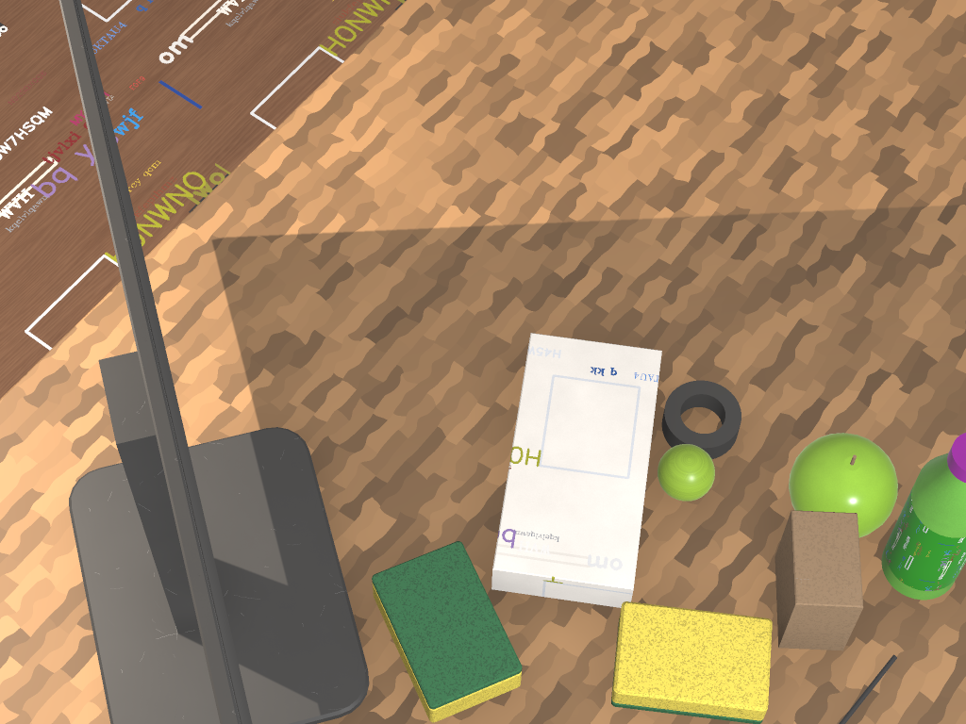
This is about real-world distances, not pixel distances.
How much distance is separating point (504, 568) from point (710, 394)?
206mm

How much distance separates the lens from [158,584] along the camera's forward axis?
128.5cm

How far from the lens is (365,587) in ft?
4.254

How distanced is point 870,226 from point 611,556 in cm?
36.1

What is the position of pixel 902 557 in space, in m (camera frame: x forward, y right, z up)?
(1.266, 0.279, -0.130)

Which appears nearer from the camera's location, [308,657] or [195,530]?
[195,530]

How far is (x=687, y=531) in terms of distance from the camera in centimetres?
132.1

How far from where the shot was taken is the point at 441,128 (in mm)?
1494

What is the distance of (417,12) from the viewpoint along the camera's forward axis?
5.096ft

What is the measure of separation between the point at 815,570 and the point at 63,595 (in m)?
0.503

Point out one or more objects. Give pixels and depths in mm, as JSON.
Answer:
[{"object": "sponge", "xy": [446, 631], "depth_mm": 1247}]

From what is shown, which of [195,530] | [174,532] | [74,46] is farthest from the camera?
[174,532]

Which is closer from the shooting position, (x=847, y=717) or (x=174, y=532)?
(x=174, y=532)

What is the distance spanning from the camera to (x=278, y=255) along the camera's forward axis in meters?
1.432

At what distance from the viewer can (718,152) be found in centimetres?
148.6

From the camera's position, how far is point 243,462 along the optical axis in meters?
1.332

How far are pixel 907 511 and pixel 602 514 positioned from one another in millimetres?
201

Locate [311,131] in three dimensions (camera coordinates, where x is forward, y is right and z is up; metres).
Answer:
(1.491, -0.134, 0.180)
